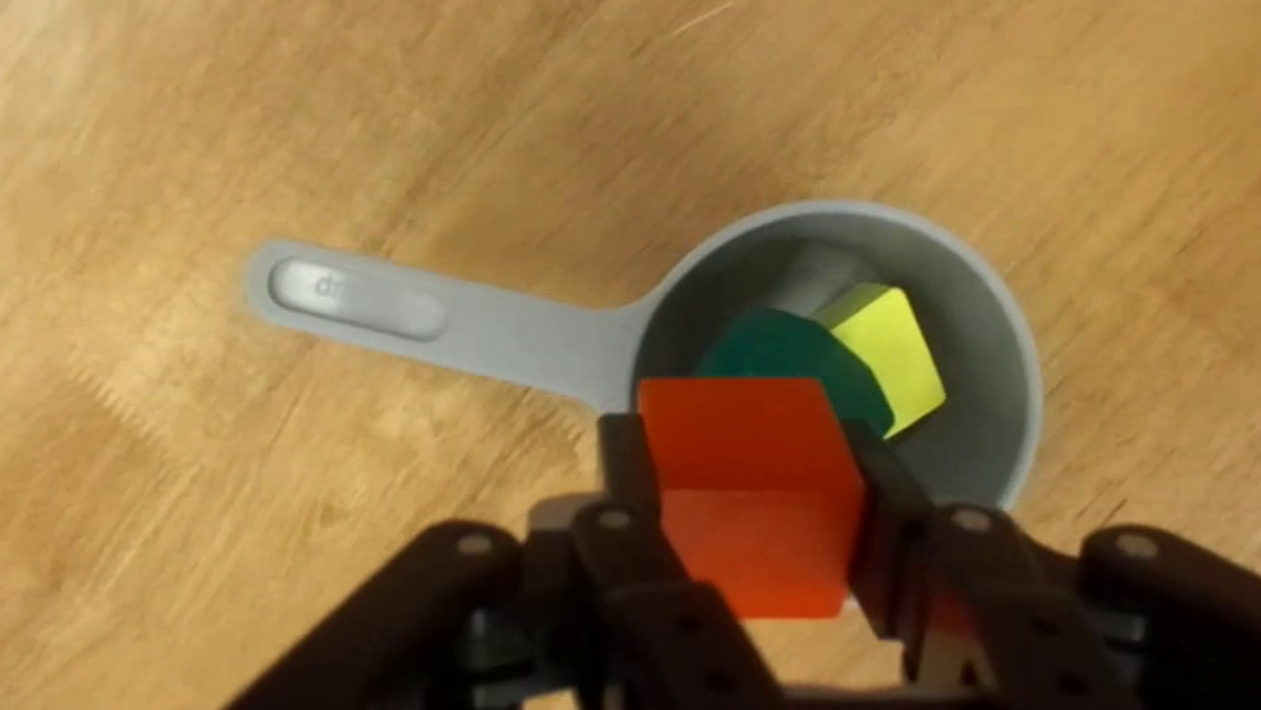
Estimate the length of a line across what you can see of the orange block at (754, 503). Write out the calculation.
Physical size: about 4.1 cm
Endpoints: (754, 378), (754, 619)
Apparent size = 619 - 378 = 241 px
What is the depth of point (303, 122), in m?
0.255
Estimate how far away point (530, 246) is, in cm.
25.5
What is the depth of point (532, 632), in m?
0.118
